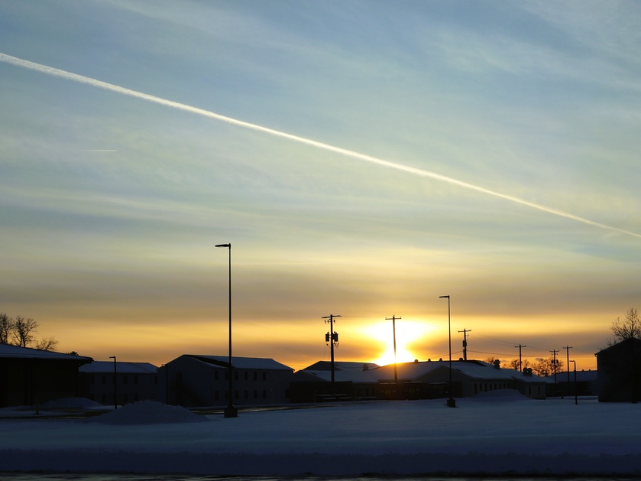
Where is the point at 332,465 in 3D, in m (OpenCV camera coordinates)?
(0.36, 6.52, 23.25)

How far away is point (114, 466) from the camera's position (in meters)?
25.0

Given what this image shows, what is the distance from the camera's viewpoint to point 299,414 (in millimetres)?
63609

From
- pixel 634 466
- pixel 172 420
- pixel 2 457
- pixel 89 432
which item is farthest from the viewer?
pixel 172 420

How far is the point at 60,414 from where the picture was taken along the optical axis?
6570 centimetres

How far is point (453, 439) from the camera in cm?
2856

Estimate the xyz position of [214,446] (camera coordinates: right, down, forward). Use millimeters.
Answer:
(-3686, 7141, 27894)

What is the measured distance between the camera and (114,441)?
105 ft

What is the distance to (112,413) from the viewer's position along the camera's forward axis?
4915 cm

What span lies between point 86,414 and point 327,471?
4702cm

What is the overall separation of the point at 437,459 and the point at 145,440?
14.2m

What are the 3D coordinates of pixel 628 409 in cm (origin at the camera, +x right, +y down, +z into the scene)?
(2839, 1557, 7324)

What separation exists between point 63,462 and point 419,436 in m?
13.6

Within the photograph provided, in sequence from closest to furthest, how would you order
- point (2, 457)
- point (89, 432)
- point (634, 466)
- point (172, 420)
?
1. point (634, 466)
2. point (2, 457)
3. point (89, 432)
4. point (172, 420)

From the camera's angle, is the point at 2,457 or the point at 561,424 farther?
the point at 561,424

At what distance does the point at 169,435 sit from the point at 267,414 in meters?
29.3

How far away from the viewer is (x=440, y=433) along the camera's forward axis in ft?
110

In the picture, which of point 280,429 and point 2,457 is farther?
point 280,429

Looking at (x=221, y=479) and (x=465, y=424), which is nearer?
(x=221, y=479)

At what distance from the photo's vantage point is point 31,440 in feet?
110

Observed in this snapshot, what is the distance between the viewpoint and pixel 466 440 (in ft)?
91.2

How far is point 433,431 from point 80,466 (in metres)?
16.2

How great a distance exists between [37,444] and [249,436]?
8525 mm
